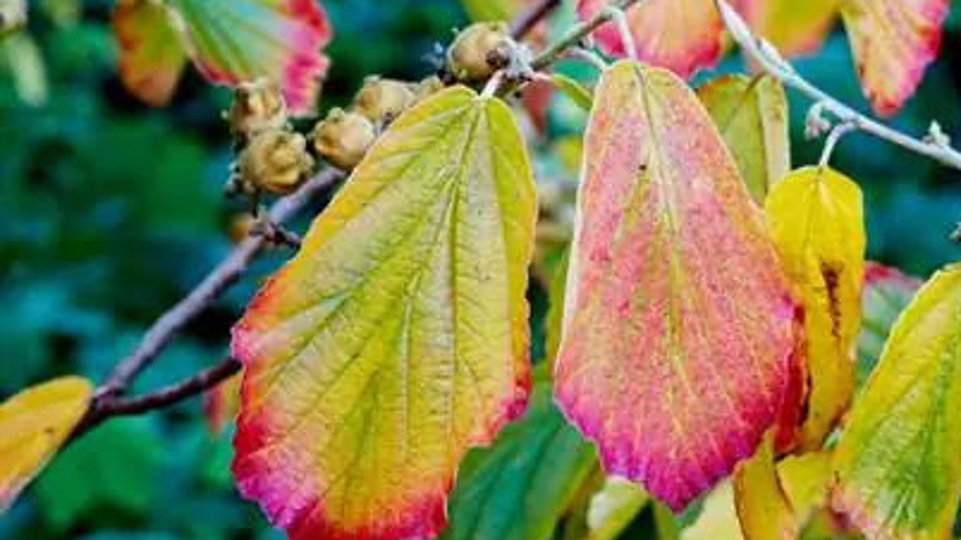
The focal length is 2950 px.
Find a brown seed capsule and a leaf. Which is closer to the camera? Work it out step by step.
Brown seed capsule: pixel (276, 163), depth ≈ 52.5 cm
Leaf: pixel (390, 335), depth ≈ 47.2 cm
Depths: 47.2 < 52.5
Answer: leaf
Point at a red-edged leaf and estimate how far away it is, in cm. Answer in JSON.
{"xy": [670, 297], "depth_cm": 46.7}
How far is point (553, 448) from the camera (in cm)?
60.3
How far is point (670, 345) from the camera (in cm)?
46.6
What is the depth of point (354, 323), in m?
0.47
